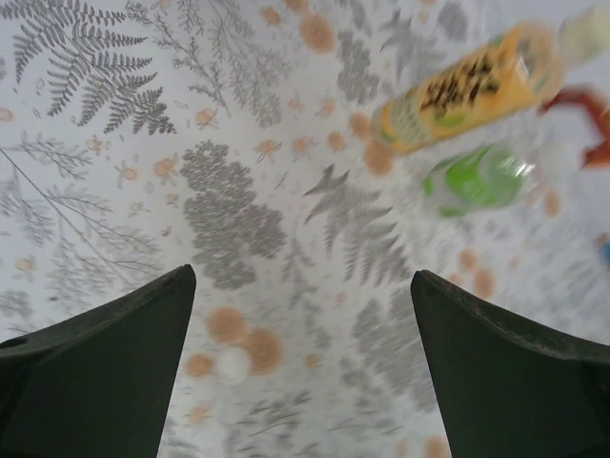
> In the camera frame (x forward, y left, z up), what are the coordinates of the bottle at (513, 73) if the origin is placed at the point where the gripper's fingertips meet? Use inches.
4.9, -6.0, 5.2
